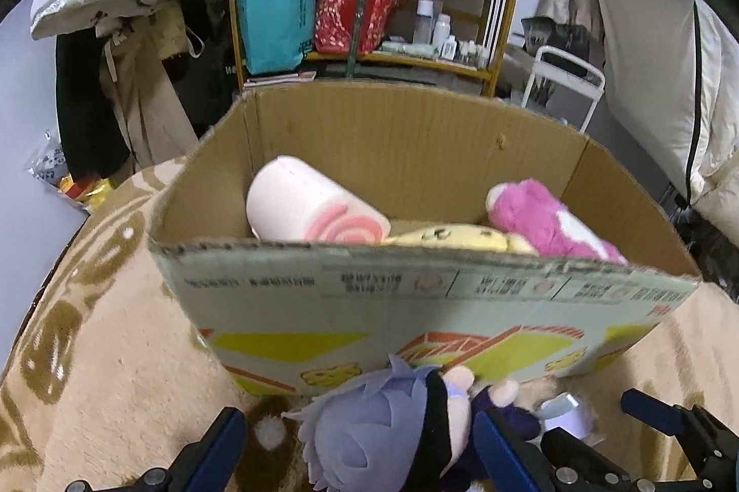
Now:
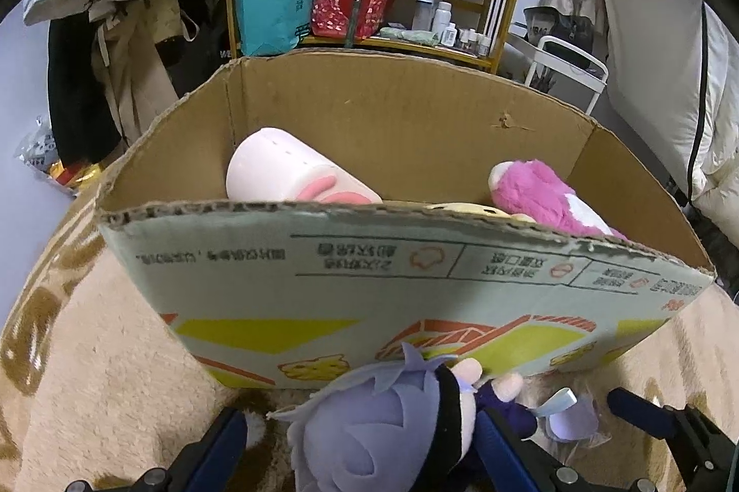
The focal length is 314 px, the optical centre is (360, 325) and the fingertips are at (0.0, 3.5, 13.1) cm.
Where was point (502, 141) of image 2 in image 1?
[499, 162]
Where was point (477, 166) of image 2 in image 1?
[476, 186]
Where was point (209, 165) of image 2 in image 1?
[232, 193]
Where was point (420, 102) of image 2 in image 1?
[421, 129]
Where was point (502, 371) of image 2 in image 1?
[500, 377]
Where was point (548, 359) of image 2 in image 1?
[542, 364]
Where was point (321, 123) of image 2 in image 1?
[331, 150]
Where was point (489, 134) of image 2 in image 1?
[487, 156]
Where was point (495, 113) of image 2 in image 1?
[492, 136]
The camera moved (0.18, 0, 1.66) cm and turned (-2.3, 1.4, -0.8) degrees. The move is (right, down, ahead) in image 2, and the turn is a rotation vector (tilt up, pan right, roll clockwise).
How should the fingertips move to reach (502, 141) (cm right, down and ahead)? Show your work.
Match in image 1: (499, 162)
Lens distortion: too large to triangulate
Depth by eye ≈ 16.7 cm
Right of the camera ≈ 9.4 cm
Down from the camera ≈ -12.2 cm
From the fingertips = (right, down, depth) − fingertips = (9.4, -12.2, 16.7) − (0.0, 3.5, 13.1) = (9.4, -15.7, 3.6) cm
Between the fingers? no
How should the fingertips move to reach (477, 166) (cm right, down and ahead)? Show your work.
Match in image 1: (476, 186)
Lens distortion: too large to triangulate
Depth by eye ≈ 18.6 cm
Right of the camera ≈ 8.1 cm
Down from the camera ≈ -11.0 cm
From the fingertips = (right, down, depth) − fingertips = (8.1, -11.0, 18.6) − (0.0, 3.5, 13.1) = (8.1, -14.5, 5.5) cm
Between the fingers? no
